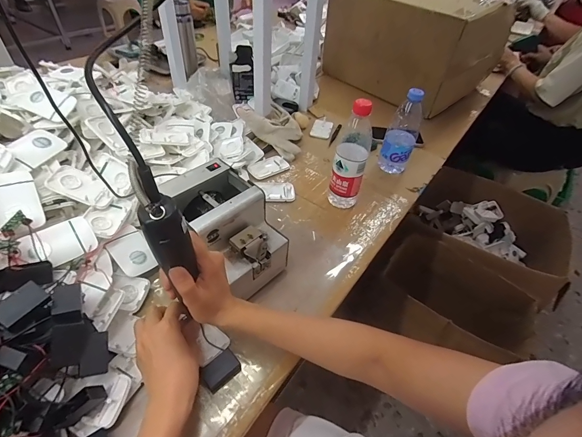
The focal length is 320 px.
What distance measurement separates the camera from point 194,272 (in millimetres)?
376

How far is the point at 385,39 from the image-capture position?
38.83 inches

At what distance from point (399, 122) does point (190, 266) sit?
572 millimetres

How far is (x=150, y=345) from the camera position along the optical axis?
38.7 cm

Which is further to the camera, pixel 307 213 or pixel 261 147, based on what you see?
pixel 261 147

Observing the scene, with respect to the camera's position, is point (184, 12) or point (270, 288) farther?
point (184, 12)

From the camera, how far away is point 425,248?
122.7cm

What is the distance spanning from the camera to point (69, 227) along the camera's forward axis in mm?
490

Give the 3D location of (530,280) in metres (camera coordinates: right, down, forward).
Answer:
(0.806, 0.208, 1.062)

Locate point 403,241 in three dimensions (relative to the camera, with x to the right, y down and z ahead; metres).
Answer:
(0.451, 0.091, 1.275)

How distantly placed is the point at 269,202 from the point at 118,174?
289 mm

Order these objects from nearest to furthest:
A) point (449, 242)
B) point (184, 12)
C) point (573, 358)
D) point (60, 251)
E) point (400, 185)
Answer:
point (60, 251) < point (400, 185) < point (184, 12) < point (449, 242) < point (573, 358)

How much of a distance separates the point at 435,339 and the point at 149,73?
1.280 m

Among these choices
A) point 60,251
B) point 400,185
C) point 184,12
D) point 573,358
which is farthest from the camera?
point 573,358

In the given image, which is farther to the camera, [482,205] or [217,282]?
[482,205]

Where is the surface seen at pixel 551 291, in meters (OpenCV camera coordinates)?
(0.872, 0.244, 1.056)

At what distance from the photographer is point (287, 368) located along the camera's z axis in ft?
1.516

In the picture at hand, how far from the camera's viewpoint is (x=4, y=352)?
1.112 ft

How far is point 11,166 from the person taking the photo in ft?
1.669

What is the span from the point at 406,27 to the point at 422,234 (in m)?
0.702

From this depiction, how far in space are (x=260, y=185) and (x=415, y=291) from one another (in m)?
0.906

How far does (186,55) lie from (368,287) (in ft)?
3.123

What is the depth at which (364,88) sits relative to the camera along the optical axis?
1149 mm
